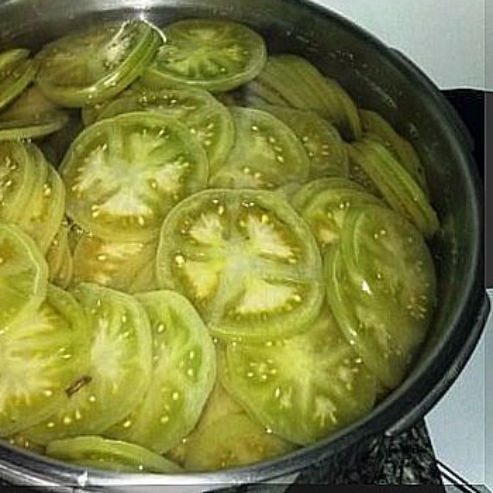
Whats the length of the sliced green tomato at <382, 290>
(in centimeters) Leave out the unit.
7.4
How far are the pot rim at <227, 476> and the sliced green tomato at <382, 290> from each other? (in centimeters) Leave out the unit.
12.1
